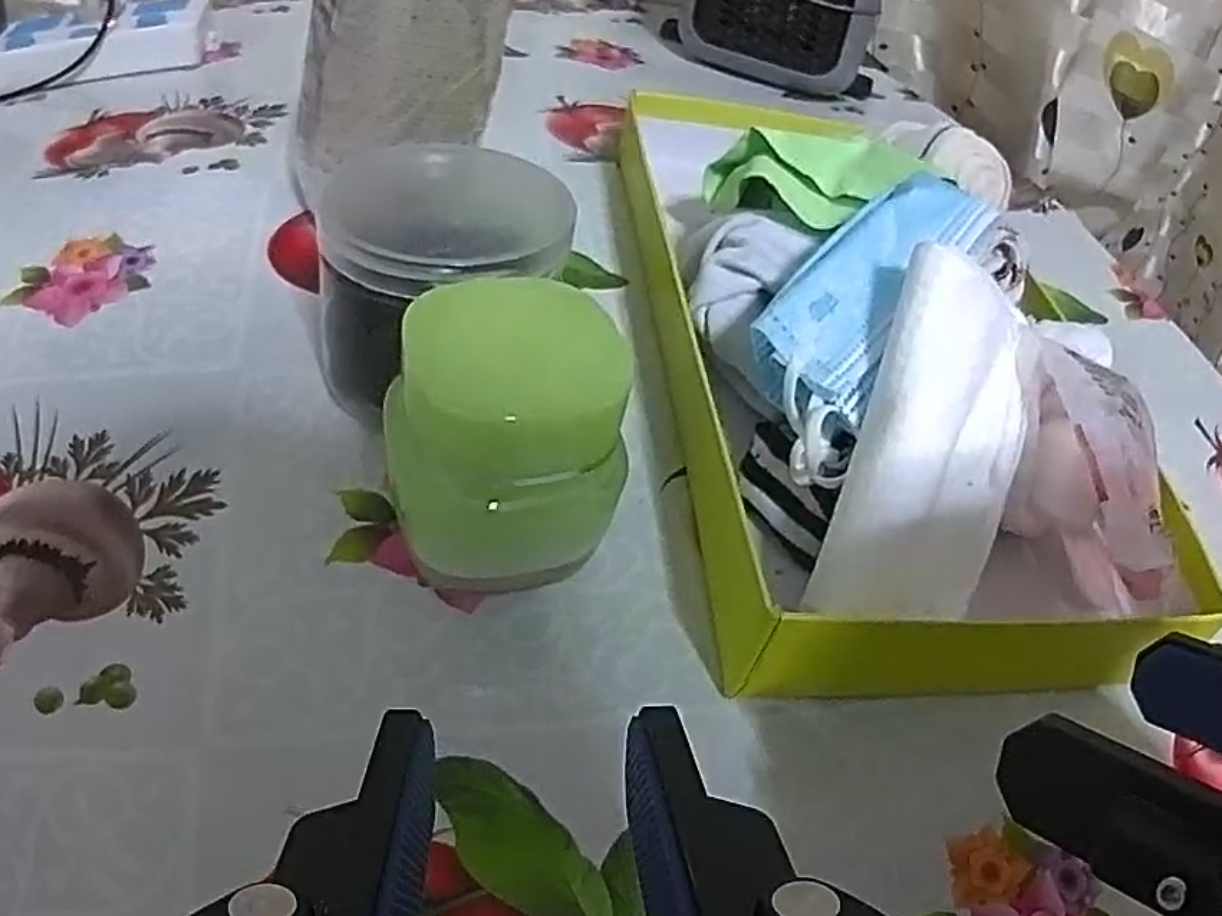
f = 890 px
Operator: If you trim the photo inward from its right edge, which gets cut off first, the green-lidded jar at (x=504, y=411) or the blue face mask?
Robot: The blue face mask.
Operator: If the image were flipped top to bottom before planning, on which side, left or right, would the blue face mask appear?
Robot: Right.
